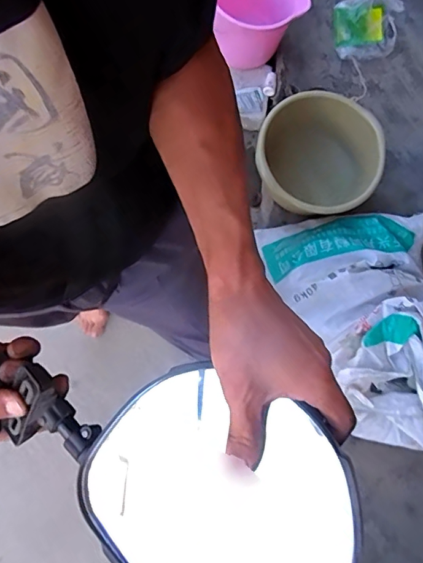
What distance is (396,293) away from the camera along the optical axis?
45.12 inches

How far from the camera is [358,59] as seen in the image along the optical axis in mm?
1390

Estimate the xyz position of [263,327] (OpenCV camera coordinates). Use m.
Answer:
(0.037, 0.031, 0.331)

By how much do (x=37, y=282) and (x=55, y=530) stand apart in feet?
3.667

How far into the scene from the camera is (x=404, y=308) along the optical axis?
1.114 m

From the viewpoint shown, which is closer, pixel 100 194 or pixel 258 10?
pixel 100 194

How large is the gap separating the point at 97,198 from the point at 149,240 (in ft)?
0.404

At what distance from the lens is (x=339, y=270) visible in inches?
44.62

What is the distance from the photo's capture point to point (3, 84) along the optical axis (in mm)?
247

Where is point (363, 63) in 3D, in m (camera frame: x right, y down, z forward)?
(0.487, -0.697, 1.396)

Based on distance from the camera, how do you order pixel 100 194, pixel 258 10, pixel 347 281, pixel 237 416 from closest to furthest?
pixel 237 416 → pixel 100 194 → pixel 347 281 → pixel 258 10

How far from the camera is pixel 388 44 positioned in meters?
1.379

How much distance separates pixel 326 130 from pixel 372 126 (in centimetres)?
14.5

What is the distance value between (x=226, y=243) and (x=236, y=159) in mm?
79

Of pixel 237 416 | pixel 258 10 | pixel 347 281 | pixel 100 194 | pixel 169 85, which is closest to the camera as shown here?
pixel 237 416

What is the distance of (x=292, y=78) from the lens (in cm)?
136.4

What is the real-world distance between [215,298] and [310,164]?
1.089 metres

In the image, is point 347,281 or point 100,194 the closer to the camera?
point 100,194

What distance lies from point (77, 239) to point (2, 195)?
175 millimetres

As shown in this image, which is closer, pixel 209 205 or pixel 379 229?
pixel 209 205

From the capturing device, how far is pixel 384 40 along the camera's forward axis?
1.378m

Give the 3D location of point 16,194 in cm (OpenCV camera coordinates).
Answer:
(-14.2, -6.5, 34.3)

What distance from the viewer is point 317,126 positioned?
129.7cm
